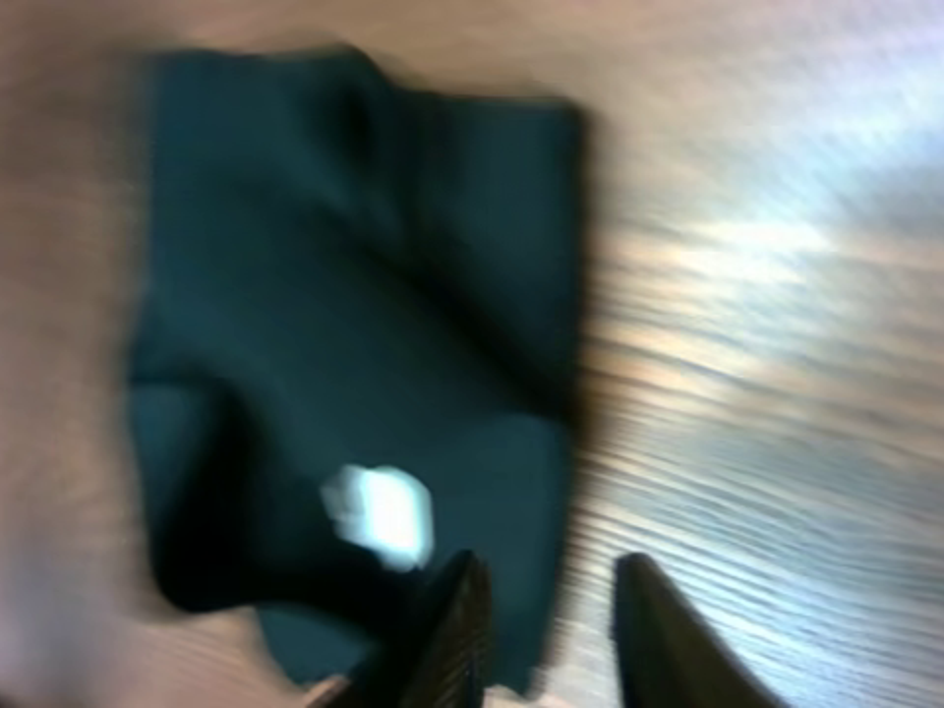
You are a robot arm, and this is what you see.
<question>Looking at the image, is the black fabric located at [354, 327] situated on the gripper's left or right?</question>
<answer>Left</answer>
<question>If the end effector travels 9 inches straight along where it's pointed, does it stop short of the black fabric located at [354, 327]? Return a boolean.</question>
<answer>False</answer>
